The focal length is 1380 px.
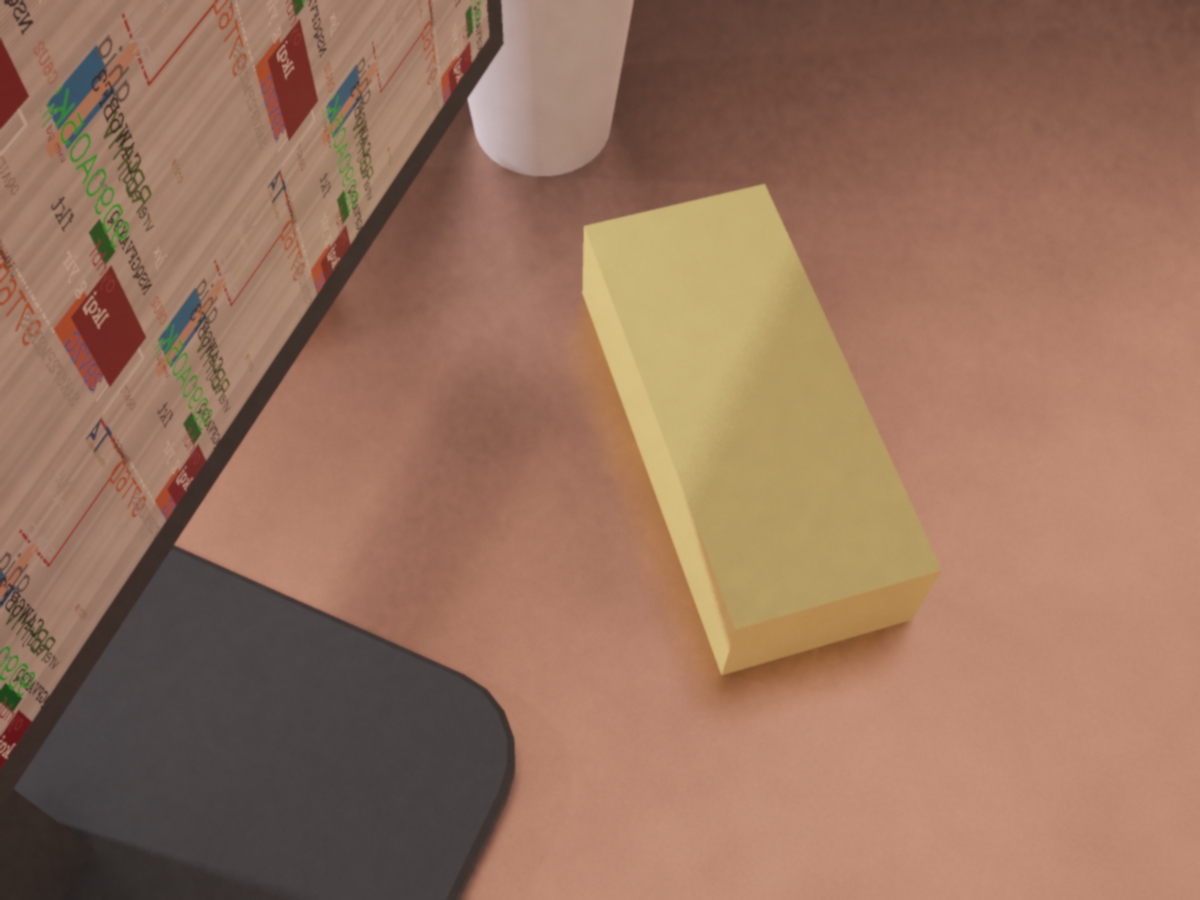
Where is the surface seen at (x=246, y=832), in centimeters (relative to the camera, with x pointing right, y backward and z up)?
(-9.2, -36.0, -10.0)

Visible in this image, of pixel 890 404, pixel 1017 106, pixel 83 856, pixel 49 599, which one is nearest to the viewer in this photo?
pixel 49 599

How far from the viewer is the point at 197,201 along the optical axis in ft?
0.866

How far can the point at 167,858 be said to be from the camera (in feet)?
1.170

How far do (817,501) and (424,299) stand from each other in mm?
152

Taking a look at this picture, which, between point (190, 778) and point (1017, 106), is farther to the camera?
point (1017, 106)

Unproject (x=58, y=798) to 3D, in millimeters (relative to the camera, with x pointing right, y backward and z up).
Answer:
(-142, -363, -92)

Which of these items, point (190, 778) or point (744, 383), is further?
point (744, 383)

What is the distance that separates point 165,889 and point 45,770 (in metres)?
0.047

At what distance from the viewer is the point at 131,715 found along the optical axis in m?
0.374

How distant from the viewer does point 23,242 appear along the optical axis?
8.63 inches

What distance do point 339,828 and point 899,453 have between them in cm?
20.1

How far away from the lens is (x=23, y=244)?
0.219 meters

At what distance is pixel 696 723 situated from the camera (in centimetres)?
38.7

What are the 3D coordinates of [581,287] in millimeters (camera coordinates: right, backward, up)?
(-6, -457, 54)

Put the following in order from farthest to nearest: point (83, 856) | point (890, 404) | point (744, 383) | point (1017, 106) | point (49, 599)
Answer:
1. point (1017, 106)
2. point (890, 404)
3. point (744, 383)
4. point (83, 856)
5. point (49, 599)

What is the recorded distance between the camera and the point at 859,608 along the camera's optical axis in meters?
0.379

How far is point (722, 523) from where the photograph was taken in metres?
0.377

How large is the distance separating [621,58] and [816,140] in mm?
82

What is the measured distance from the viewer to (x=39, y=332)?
23.2 centimetres

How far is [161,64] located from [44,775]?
0.213 metres

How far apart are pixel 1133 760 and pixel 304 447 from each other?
25.8 centimetres
